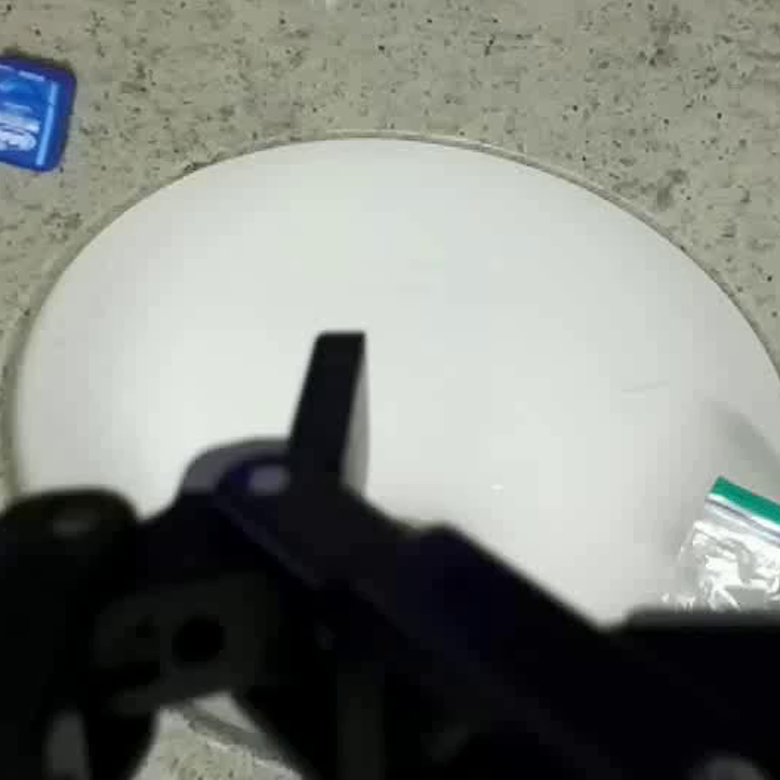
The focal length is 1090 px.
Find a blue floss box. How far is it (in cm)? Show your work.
Position in the image: (25, 86)
Opposite edges: (14, 165), (36, 62)
Apparent size = √((36 − 14)² + (165 − 62)²) = 105 px
Physical size ≈ 5.2 cm
Distance from the camera = focal length × physical size ÷ apparent size = 1090 × 5.2 ÷ 105 = 54.0 cm
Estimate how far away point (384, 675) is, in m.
0.094
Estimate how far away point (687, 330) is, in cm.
56.7
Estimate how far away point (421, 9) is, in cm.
53.1
